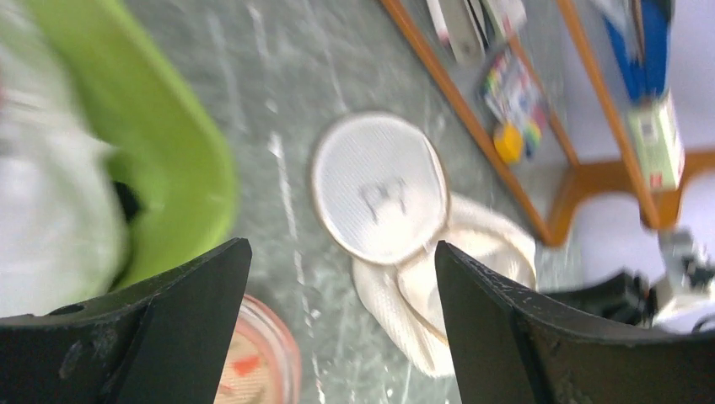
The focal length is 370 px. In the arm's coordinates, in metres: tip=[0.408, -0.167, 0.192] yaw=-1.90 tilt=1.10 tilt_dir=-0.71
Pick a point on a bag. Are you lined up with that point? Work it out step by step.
Bag: at (384, 189)
Where the gripper would land, going straight down: (216, 240)
Gap right in the picture ≈ 0.171 m
Gap up in the picture ≈ 0.055 m
Picture right, in the arm's axes = (cos(yaw), sin(yaw)) = (cos(-1.90), sin(-1.90)) = (-0.323, -0.946)
Picture up, in the arm's axes = (-sin(yaw), cos(yaw)) = (0.946, -0.323)
Move = gap right · picture right + gap up · picture up = 0.171 · (-0.323, -0.946) + 0.055 · (0.946, -0.323) = (-0.003, -0.180) m
Target = tip + move = (0.408, -0.167) + (-0.003, -0.180) = (0.405, -0.347) m
Length of the move = √((-0.003)² + (-0.180)²) = 0.180 m
Lined up (within 0.02 m)? 0.180 ≥ 0.02, so no
